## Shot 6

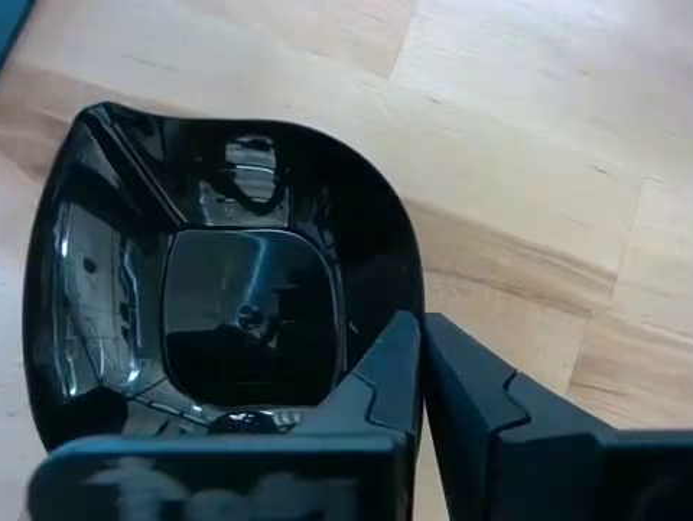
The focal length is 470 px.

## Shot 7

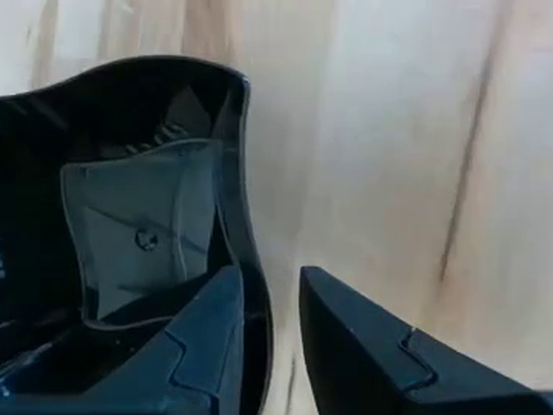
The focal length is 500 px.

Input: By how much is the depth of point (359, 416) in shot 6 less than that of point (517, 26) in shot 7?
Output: 6 centimeters
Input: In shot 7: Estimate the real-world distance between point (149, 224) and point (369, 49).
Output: ~7 centimeters
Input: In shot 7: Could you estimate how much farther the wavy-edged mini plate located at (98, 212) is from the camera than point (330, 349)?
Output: ~5 centimeters
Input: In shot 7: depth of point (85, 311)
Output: ~14 centimeters
